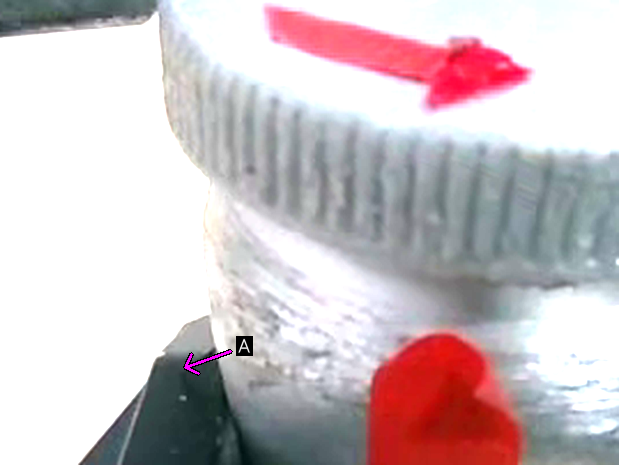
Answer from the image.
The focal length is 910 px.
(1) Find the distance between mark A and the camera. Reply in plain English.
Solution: Looks like 3.0 inches.
